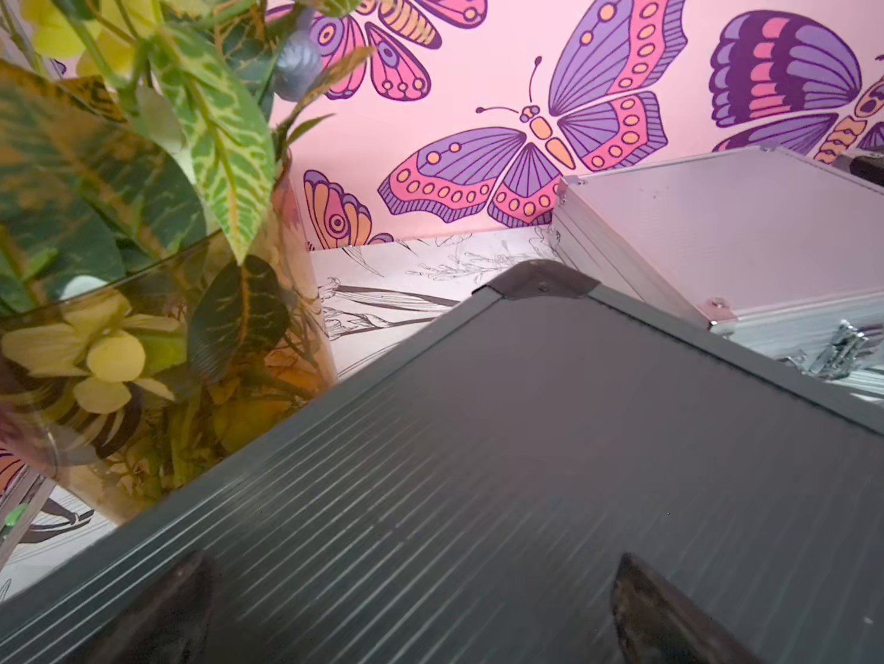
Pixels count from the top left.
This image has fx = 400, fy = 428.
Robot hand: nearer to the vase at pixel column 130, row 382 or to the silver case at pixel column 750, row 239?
vase
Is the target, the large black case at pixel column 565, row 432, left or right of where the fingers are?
right
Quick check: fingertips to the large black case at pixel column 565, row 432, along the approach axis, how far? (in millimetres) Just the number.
52
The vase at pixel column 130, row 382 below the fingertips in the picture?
no
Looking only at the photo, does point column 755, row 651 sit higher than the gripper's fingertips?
no
